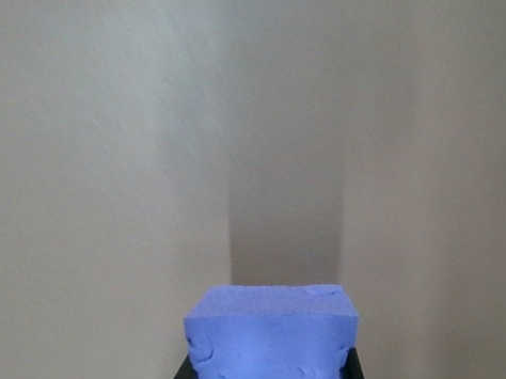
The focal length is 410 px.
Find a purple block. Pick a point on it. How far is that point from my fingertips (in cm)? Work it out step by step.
Where the fingertips would meet: at (273, 365), depth ≈ 16.4 cm
Purple block: at (268, 346), depth ≈ 13.6 cm
Forward = object depth - fingertip depth = 13.6 - 16.4 = -2.8 cm
Right of the fingertips ≈ 0.0 cm
Down from the fingertips ≈ -1.7 cm
Total distance = √(forward² + right² + down²) = √((-2.8)² + 0.0² + (-1.7)²) = 3.3 cm
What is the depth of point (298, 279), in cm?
24.3
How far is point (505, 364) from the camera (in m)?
0.267
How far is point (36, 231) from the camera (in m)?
0.218
